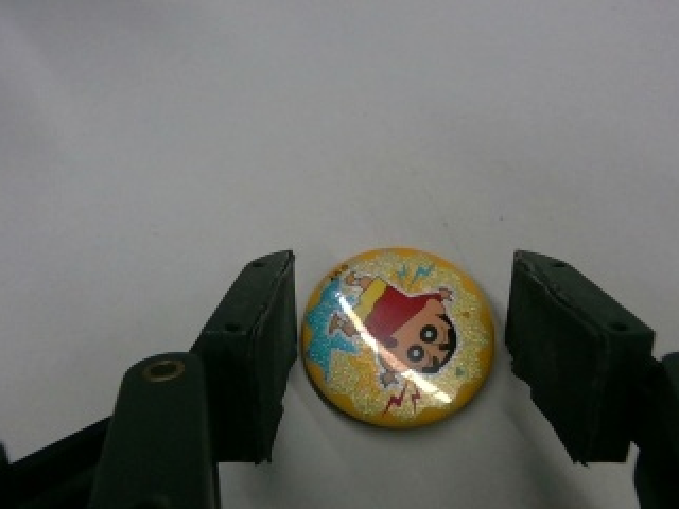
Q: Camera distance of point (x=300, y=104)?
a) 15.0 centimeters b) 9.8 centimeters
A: a
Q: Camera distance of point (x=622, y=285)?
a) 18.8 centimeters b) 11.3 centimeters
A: b
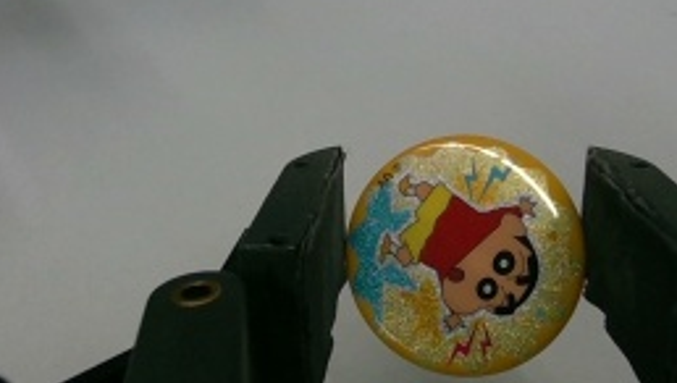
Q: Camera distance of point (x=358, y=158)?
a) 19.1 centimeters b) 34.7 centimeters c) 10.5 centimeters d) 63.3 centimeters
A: a
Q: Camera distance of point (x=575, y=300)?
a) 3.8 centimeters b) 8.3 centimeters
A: b
